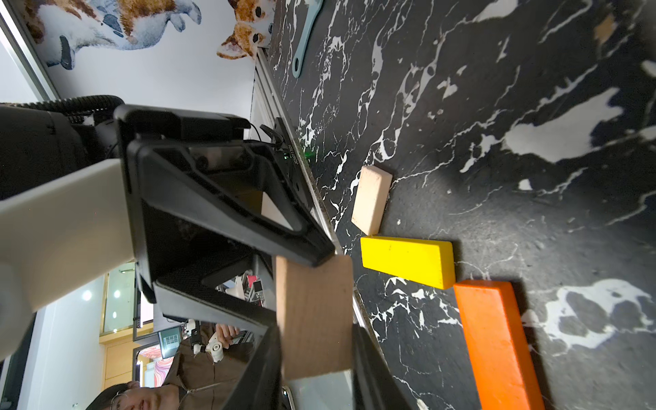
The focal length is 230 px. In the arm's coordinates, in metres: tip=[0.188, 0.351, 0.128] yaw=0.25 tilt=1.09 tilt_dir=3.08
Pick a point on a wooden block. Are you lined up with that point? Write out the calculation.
Wooden block: at (500, 356)
Where the gripper would land, going straight down: (479, 273)
Error right in the picture ≈ 0.023 m
Error up in the picture ≈ -0.036 m
Picture right, in the arm's axes = (cos(yaw), sin(yaw)) = (cos(0.25), sin(0.25)) = (0.969, 0.247)
Picture up, in the arm's axes = (-sin(yaw), cos(yaw)) = (-0.247, 0.969)
Move = error right × picture right + error up × picture up = 0.023 × (0.969, 0.247) + (-0.036) × (-0.247, 0.969) = (0.031, -0.029) m
Goal = tip + move = (0.188, 0.351) + (0.031, -0.029) = (0.219, 0.322) m
Distance to move = √(0.031² + (-0.029)²) = 0.042 m
Lined up (within 0.02 m)? 0.042 ≥ 0.02, so no
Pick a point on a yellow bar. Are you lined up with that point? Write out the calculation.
Yellow bar: at (415, 259)
Where the gripper would land, going straight down: (479, 273)
Error right in the picture ≈ -0.039 m
Error up in the picture ≈ -0.002 m
Picture right, in the arm's axes = (cos(yaw), sin(yaw)) = (cos(0.25), sin(0.25)) = (0.969, 0.247)
Picture up, in the arm's axes = (-sin(yaw), cos(yaw)) = (-0.247, 0.969)
Move = error right × picture right + error up × picture up = -0.039 × (0.969, 0.247) + (-0.002) × (-0.247, 0.969) = (-0.037, -0.012) m
Goal = tip + move = (0.188, 0.351) + (-0.037, -0.012) = (0.151, 0.339) m
Distance to move = √((-0.037)² + (-0.012)²) = 0.039 m
Lined up (within 0.02 m)? 0.039 ≥ 0.02, so no
